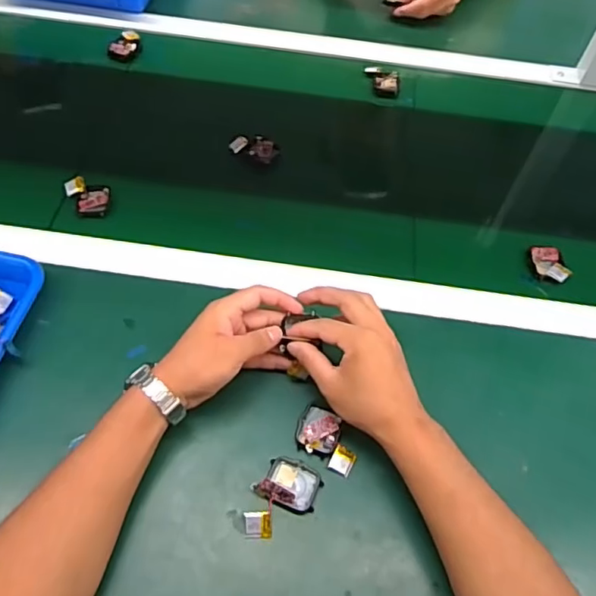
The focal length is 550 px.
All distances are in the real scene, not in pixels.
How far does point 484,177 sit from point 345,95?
0.560 m

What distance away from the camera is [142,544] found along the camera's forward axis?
0.429 m

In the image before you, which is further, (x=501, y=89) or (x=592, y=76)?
(x=501, y=89)

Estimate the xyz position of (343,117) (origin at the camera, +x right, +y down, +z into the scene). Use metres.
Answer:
(0.103, -0.406, 1.228)

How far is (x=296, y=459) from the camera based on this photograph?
0.473 m

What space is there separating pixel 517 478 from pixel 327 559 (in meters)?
0.182

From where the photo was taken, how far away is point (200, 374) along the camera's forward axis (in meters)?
0.445

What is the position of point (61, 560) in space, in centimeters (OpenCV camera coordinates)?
(-16.5, 18.3, 38.0)

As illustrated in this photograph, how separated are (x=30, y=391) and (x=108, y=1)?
610 millimetres

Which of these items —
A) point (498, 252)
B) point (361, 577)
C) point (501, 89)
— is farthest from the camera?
point (501, 89)

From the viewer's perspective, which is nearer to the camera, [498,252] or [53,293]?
[53,293]

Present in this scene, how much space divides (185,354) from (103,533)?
14.7 centimetres

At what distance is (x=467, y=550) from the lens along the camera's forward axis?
1.291ft

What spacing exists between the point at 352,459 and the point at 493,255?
0.969 feet

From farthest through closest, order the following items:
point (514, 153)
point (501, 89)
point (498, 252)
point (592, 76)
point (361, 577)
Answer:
point (514, 153) > point (501, 89) > point (592, 76) > point (498, 252) > point (361, 577)

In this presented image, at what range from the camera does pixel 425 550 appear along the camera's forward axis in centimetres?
44.6

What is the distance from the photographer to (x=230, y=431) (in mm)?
491

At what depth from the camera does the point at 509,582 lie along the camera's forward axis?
1.232 feet

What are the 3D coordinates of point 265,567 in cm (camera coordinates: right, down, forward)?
(-2.6, 21.4, 43.2)

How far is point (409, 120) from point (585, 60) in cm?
46.9

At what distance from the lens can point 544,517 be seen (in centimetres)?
46.4

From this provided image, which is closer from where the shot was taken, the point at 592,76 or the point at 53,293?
the point at 53,293

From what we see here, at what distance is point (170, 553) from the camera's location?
429 millimetres
